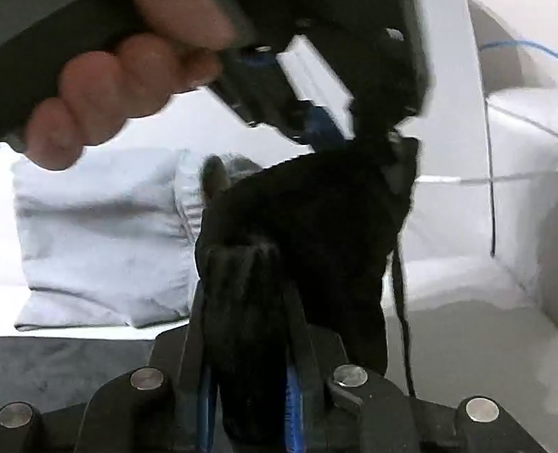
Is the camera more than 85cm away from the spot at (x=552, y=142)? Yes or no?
No

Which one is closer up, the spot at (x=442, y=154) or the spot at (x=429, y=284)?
The spot at (x=429, y=284)

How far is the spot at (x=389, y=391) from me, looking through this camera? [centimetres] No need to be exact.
About 8cm

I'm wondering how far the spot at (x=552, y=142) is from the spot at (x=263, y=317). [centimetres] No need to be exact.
About 44cm

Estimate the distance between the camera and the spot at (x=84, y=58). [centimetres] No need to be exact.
About 10cm

